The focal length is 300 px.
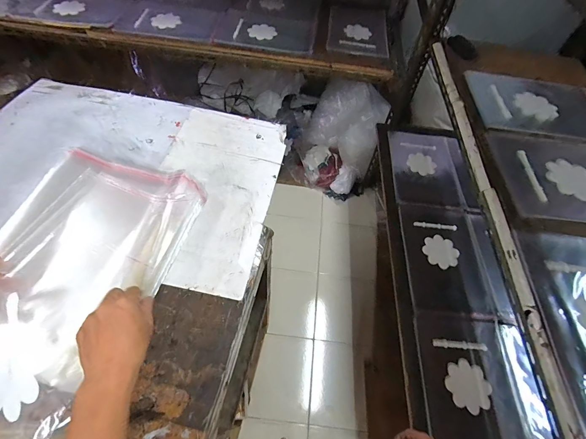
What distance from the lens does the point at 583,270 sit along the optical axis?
22.57 inches

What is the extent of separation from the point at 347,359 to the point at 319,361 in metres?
0.119

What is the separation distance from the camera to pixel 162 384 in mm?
464

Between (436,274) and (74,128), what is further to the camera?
(436,274)

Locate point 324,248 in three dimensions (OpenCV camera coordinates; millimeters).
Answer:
(171, 155, 1621)

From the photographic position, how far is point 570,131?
1003mm

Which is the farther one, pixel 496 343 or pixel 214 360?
pixel 496 343

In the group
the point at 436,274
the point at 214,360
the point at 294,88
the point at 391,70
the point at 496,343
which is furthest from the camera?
the point at 294,88

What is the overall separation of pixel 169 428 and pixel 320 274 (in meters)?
1.180

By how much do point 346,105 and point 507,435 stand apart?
4.993 ft

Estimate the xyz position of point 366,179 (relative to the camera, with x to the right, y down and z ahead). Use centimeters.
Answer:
(42.0, -22.6, 171.6)

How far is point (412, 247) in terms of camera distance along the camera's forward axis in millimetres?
1024

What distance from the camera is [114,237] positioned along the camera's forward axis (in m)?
0.572

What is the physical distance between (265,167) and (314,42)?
0.888 meters

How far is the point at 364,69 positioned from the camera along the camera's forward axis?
3.939ft

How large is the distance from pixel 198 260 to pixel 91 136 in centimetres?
44.3

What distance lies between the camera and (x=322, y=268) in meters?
1.586

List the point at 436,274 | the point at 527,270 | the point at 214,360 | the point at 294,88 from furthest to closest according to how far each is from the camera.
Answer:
the point at 294,88
the point at 436,274
the point at 527,270
the point at 214,360

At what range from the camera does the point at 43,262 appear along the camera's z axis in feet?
1.710

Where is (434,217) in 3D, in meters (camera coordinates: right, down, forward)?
(0.539, -0.009, 1.150)

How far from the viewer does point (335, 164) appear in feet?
5.795

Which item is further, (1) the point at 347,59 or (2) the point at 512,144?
(1) the point at 347,59

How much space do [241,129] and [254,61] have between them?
630 millimetres
